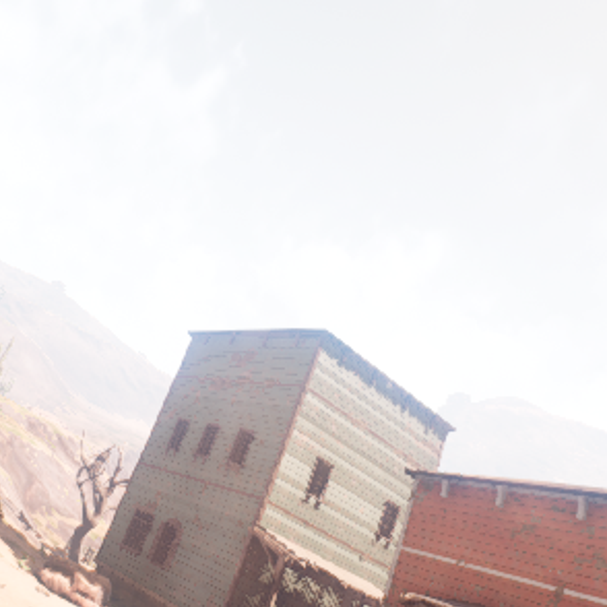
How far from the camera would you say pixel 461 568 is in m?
17.8

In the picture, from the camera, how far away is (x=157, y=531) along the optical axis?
2432cm

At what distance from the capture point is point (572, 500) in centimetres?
1658

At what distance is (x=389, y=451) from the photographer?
2629 centimetres

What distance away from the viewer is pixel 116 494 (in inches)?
2129

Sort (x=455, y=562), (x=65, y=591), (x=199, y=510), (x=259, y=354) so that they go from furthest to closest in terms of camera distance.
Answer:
(x=259, y=354) → (x=199, y=510) → (x=65, y=591) → (x=455, y=562)

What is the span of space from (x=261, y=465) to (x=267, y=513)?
1.57 m

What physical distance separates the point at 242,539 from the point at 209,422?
5418mm

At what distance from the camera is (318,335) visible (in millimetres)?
24216

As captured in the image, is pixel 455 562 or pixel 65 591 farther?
pixel 65 591

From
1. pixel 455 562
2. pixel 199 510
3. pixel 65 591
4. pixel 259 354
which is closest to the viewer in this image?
pixel 455 562

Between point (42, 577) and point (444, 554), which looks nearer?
point (444, 554)

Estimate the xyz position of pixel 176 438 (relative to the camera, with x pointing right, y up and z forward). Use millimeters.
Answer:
(-5394, -5475, 26919)

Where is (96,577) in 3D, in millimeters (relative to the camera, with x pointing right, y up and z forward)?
(-6770, -8696, 20873)

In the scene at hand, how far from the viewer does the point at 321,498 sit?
23614 mm

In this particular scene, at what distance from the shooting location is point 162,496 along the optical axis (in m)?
25.3

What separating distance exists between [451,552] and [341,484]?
21.5 feet

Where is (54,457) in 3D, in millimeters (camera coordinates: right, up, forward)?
(-19288, -11721, 48874)

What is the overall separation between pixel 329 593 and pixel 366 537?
8.07 ft

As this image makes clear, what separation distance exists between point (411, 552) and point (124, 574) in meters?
11.3

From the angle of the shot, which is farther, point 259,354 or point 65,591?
point 259,354

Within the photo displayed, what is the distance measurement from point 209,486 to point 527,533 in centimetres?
1103

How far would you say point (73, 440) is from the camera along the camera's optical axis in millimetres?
54640
